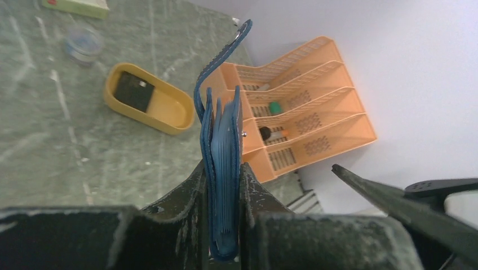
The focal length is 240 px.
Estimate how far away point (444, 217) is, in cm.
14.4
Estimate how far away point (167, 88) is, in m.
0.56
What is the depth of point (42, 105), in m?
0.41
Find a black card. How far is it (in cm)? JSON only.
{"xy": [133, 93], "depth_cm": 50.1}
